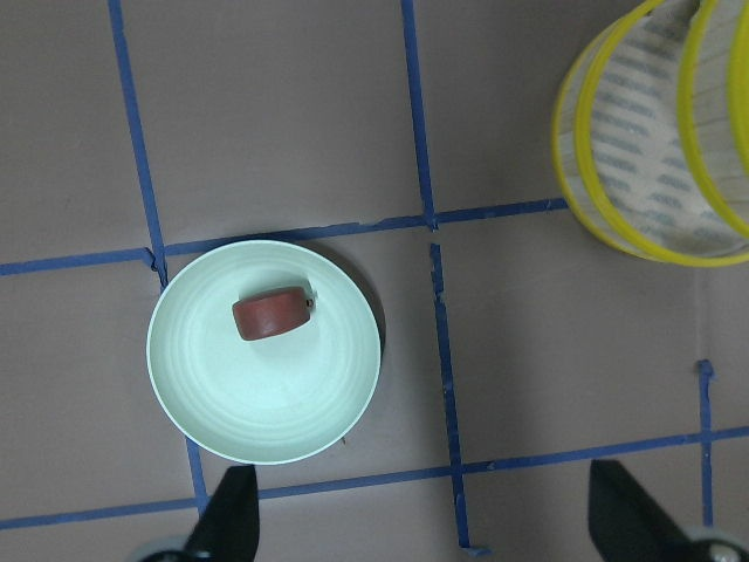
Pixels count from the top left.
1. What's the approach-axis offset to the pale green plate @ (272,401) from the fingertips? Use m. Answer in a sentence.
Along the gripper's pointing direction, the pale green plate @ (272,401) lies ahead of the fingertips by 0.331 m.
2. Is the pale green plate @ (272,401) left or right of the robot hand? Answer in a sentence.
The pale green plate @ (272,401) is positioned to the gripper's left.
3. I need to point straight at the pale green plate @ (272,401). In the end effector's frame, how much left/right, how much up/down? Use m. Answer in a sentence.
Aligning the claw with the pale green plate @ (272,401) in the gripper's frame takes 0.110 m left and 0.087 m down.
